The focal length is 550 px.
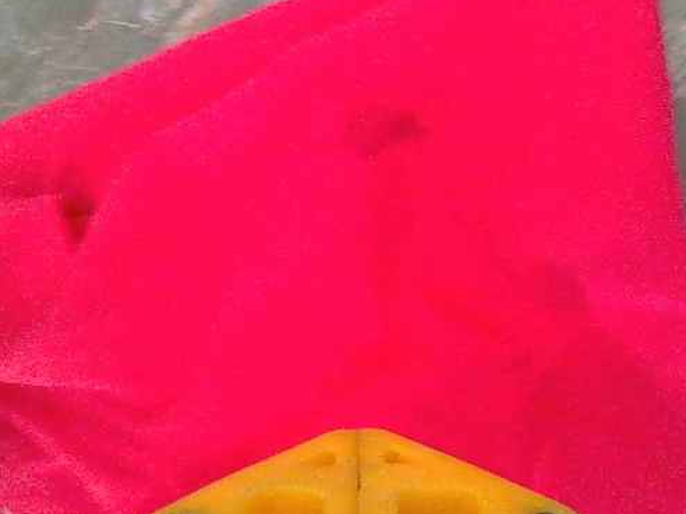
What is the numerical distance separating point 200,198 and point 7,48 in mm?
136

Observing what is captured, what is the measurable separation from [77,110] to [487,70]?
14.4 cm

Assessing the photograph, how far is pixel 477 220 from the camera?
13.5cm

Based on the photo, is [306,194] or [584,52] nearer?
[584,52]

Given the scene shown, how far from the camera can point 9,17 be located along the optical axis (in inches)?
8.87

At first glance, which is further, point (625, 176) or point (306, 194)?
point (306, 194)

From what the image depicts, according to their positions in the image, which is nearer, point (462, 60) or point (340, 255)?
point (462, 60)

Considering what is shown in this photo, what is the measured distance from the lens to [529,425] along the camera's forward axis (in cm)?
13.6

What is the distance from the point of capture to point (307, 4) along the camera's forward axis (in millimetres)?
148

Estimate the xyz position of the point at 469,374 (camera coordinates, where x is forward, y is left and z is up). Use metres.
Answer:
(0.141, -0.033, -0.030)

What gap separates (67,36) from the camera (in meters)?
0.209

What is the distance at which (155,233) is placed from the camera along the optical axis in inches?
6.87

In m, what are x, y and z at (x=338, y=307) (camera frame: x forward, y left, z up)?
(0.151, 0.001, -0.014)

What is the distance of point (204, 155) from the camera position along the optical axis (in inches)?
6.37

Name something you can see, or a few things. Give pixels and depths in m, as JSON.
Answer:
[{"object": "t-shirt", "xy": [370, 241], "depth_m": 0.147}]

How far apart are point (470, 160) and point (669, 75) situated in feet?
0.151

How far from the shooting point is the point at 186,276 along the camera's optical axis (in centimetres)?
17.3

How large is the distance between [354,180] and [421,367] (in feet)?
0.174
